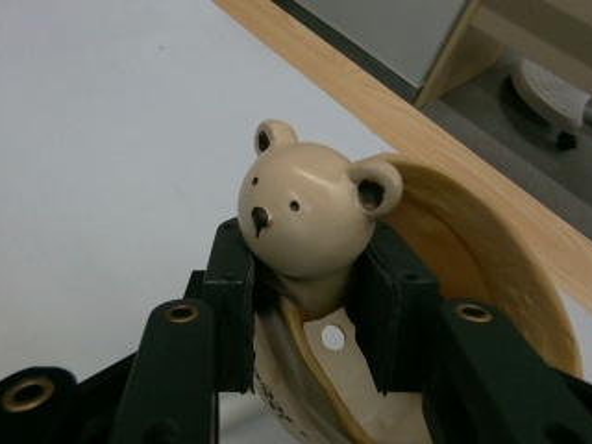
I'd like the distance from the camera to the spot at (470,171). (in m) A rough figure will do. Relative to the camera, the spot at (470,171) sits at a depth of 0.38 meters.
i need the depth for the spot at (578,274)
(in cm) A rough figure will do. The z-distance from the camera to the spot at (578,274) is 33 centimeters.
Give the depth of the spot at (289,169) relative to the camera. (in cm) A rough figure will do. Relative to the camera, the spot at (289,169) sits at a depth of 8 centimeters.
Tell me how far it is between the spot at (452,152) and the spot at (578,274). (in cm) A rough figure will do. Measured in 3D, the distance from the spot at (452,152) to the spot at (578,274) is 14 centimeters.
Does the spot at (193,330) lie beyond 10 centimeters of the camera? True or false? false
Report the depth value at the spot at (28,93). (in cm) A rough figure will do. The distance from the camera to the spot at (28,93) is 29 centimeters.
